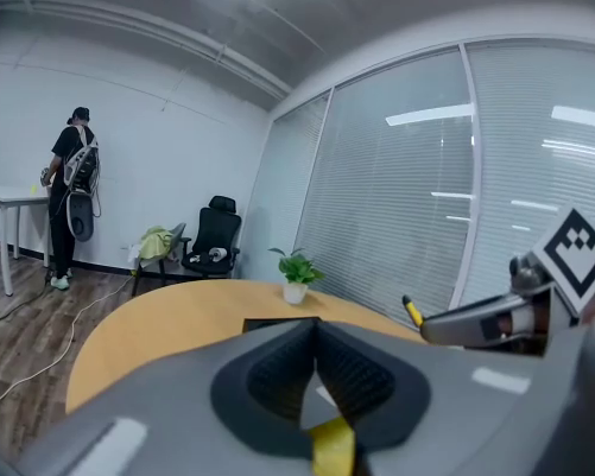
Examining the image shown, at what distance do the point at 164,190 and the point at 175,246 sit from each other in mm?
731

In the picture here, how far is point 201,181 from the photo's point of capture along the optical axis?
6.752 ft

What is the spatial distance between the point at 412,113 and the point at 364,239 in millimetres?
800

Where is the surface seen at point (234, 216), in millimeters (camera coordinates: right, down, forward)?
(-804, -270, 2219)

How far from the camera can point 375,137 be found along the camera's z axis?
0.97m

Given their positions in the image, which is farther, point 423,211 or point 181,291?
point 423,211

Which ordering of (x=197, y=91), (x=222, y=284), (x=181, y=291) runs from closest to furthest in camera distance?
1. (x=181, y=291)
2. (x=222, y=284)
3. (x=197, y=91)

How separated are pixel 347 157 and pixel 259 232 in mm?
1191

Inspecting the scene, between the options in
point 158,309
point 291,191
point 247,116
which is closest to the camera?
point 158,309

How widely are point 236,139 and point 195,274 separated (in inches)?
74.93

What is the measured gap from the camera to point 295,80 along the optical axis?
1.99 metres

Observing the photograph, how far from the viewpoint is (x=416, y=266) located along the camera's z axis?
0.71 metres

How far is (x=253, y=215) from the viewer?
211.5cm

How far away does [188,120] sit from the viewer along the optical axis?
178.8 cm

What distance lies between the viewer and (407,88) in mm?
801

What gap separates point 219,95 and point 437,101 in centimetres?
249.7

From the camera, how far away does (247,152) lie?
2.32 metres

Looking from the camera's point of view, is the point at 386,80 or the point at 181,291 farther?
the point at 386,80

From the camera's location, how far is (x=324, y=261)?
3.756 ft

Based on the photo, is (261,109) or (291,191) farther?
(261,109)

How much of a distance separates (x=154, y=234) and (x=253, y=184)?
1325mm

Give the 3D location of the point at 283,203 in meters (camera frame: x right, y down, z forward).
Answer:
(-0.133, -0.319, 1.636)

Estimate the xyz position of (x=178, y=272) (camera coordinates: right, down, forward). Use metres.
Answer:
(-1.521, 0.446, 2.067)
